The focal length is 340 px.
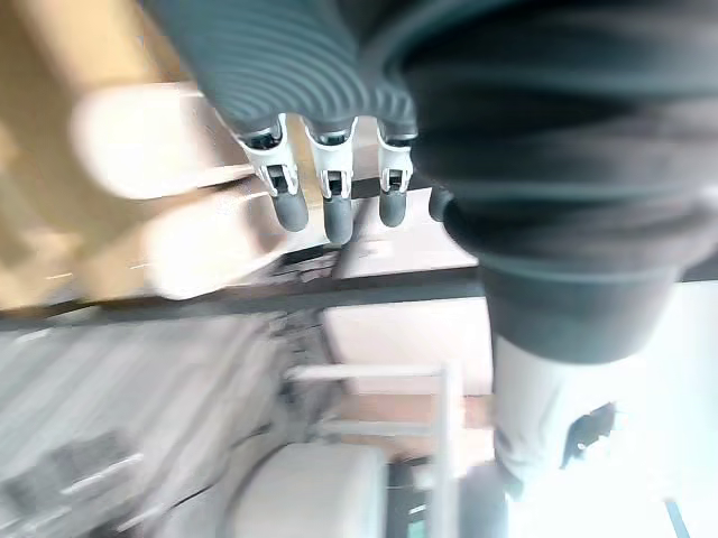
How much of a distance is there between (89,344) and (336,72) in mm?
801

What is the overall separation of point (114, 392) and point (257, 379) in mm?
489

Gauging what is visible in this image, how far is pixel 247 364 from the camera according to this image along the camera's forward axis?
109.1 cm

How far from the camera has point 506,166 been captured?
6.8cm

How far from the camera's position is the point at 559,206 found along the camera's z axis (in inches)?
2.75

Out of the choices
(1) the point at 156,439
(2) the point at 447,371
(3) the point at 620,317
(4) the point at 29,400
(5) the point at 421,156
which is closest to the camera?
(5) the point at 421,156

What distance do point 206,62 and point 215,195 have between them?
0.29 m

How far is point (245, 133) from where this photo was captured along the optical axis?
0.09 m

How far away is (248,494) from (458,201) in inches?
47.39

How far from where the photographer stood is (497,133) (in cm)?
6.5

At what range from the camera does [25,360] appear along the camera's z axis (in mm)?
546

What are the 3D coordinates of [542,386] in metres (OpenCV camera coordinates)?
(0.071, 0.044, 0.139)

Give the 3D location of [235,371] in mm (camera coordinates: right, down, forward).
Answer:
(-411, 285, 1034)

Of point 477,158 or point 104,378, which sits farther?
point 104,378

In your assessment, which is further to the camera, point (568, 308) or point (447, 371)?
point (447, 371)

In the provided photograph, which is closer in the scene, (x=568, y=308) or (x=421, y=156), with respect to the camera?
(x=421, y=156)

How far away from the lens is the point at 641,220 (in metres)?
0.07

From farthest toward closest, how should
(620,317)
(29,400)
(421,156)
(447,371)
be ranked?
(447,371)
(29,400)
(620,317)
(421,156)

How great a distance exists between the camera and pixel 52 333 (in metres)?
0.59

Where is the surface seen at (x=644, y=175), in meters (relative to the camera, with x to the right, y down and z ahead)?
(0.050, -0.019, 0.062)

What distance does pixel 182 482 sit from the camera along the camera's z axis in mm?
836

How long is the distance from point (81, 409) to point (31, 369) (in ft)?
0.39

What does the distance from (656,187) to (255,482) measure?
1.23 m
